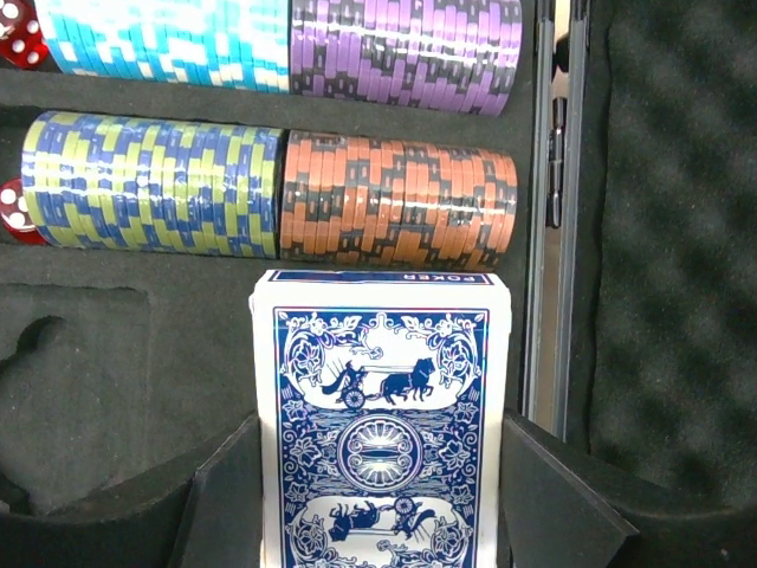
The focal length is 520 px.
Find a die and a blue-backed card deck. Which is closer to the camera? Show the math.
Die: pixel (11, 201), depth ~ 15.4 cm
Blue-backed card deck: pixel (380, 343), depth ~ 13.1 cm
Depths: 13.1 < 15.4
Answer: blue-backed card deck
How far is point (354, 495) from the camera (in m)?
0.140
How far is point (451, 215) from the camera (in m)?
0.149
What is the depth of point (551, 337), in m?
0.169
